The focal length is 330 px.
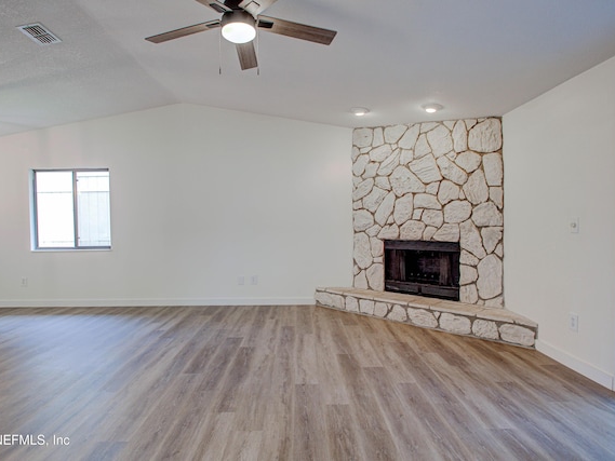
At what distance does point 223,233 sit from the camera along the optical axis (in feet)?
16.1

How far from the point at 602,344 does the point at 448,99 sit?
2.58 metres

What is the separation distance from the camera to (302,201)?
16.2 feet

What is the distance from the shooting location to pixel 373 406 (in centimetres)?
226

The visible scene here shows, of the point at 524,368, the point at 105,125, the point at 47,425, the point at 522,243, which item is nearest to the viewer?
the point at 47,425

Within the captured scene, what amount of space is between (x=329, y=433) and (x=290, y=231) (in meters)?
3.21

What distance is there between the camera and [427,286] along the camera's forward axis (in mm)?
4438

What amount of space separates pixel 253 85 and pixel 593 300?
3.78m

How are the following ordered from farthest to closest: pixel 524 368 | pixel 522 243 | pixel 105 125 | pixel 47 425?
pixel 105 125 → pixel 522 243 → pixel 524 368 → pixel 47 425

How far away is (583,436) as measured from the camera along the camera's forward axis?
1.99 m

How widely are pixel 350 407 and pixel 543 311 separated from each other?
228 centimetres

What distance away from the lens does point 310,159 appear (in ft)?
16.2

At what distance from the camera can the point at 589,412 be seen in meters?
2.23

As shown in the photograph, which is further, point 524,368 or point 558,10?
point 524,368

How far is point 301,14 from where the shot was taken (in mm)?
2363

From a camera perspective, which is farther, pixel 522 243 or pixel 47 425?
pixel 522 243

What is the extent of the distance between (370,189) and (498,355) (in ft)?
8.37

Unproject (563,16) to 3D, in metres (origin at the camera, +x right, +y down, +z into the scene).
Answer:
(1.56, -1.31, 2.08)

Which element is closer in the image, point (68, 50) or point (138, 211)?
point (68, 50)

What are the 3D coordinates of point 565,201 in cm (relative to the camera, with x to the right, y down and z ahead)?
(227, -26, 300)

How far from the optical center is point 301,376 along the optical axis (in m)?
2.68

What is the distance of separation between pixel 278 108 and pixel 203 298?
2.94 m

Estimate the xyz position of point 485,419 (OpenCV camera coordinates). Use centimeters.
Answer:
(113, 120, 214)
